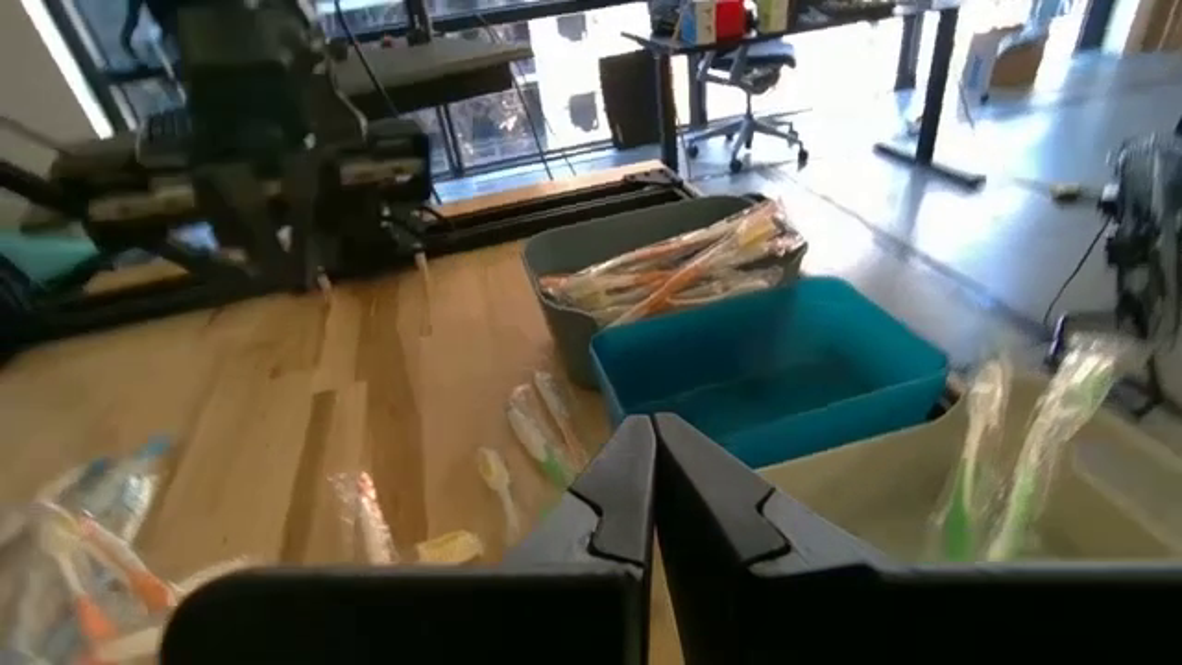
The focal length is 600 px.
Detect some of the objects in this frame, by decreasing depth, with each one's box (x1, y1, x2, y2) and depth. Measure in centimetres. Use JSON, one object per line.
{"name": "cardboard box", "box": [960, 24, 1047, 100], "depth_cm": 362.6}
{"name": "office chair", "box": [687, 41, 809, 172], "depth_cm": 300.0}
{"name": "gray plastic bin", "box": [523, 196, 803, 390], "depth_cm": 51.2}
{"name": "wrapped toothbrush", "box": [534, 371, 587, 469], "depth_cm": 44.0}
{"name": "teal plastic bin", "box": [591, 277, 947, 467], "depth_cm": 43.6}
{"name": "wrapped toothbrush", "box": [506, 384, 574, 491], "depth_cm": 40.8}
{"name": "wrapped toothbrush", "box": [351, 471, 401, 565], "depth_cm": 33.8}
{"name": "yellow plastic piece", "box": [416, 530, 484, 565], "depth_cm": 33.2}
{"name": "wrapped toothbrush", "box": [984, 334, 1145, 562], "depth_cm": 26.3}
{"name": "beige plastic bin", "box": [759, 375, 1182, 562], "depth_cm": 25.7}
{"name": "wrapped toothbrush", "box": [931, 355, 1012, 562], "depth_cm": 25.3}

